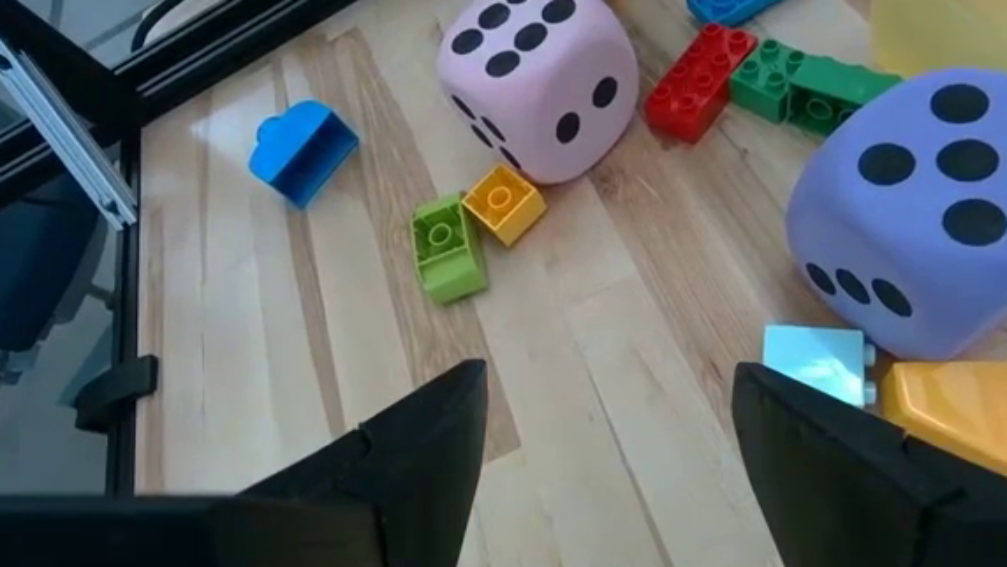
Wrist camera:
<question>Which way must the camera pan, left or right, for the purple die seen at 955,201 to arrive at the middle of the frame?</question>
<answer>right</answer>
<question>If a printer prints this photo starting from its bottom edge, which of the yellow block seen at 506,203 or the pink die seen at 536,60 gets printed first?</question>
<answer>the yellow block</answer>
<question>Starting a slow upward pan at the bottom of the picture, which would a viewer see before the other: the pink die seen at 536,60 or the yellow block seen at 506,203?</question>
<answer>the yellow block</answer>
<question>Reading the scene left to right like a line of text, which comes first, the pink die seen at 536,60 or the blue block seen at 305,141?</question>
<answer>the blue block</answer>
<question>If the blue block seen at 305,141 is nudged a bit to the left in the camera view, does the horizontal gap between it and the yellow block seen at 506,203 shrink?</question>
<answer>no</answer>
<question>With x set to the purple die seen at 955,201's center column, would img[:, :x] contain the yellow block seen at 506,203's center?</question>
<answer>yes</answer>
